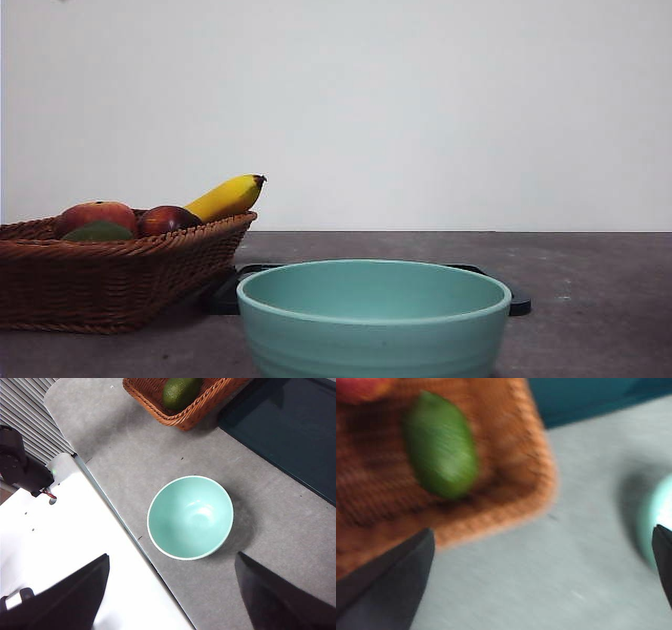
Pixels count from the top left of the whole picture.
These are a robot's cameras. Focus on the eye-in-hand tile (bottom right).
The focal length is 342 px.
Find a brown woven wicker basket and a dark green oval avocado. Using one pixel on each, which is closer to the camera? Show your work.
Brown woven wicker basket: pixel (517, 439), depth ≈ 29.6 cm
Dark green oval avocado: pixel (440, 446), depth ≈ 25.3 cm
Compare the depths: 25.3 < 29.6
Closer: dark green oval avocado
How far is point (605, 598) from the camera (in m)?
0.329
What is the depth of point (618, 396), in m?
0.404
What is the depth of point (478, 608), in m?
0.289
